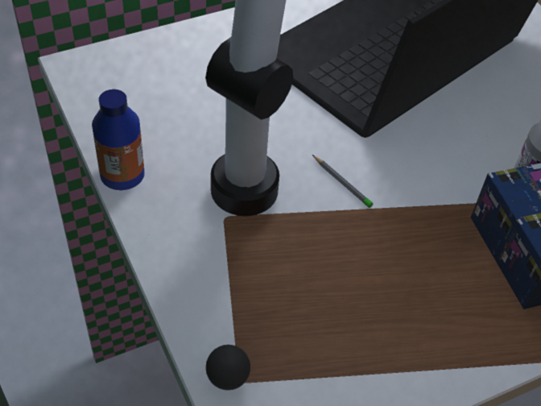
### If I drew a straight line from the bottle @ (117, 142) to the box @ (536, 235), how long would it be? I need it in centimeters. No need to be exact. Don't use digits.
forty-five centimetres

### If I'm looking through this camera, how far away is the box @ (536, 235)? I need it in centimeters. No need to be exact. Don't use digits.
eighty-two centimetres

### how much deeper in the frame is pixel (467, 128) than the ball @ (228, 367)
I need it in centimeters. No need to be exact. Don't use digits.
twenty-eight centimetres

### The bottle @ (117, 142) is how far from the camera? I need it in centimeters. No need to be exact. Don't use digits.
eighty-seven centimetres

